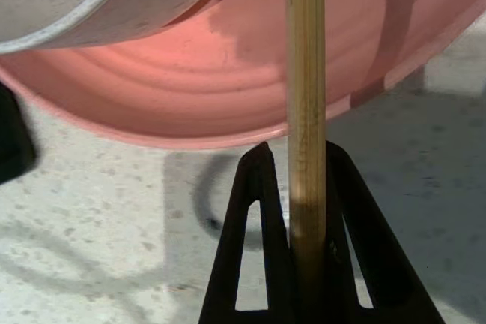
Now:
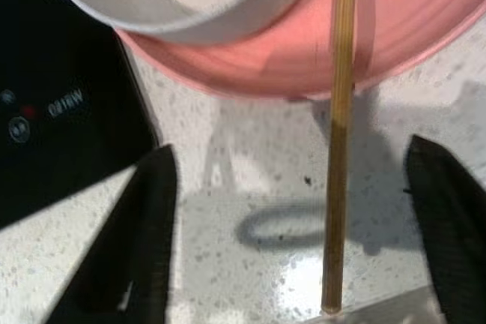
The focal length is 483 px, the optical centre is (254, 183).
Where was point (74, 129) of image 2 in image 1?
out of view
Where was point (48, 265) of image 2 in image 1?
out of view
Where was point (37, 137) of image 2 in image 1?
out of view
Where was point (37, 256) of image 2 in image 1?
out of view
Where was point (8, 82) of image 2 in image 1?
out of view
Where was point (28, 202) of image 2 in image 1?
out of view
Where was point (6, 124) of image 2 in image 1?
out of view
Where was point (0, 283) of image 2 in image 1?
out of view
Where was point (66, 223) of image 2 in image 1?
out of view
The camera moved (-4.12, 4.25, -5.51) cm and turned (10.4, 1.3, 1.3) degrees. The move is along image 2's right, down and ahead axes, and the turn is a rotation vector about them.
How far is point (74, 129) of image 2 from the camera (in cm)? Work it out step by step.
In image 1: out of view, so can't triangulate
Depth ~ 24.2 cm
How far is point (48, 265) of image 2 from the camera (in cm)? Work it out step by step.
In image 1: out of view, so can't triangulate
Depth ~ 25.8 cm
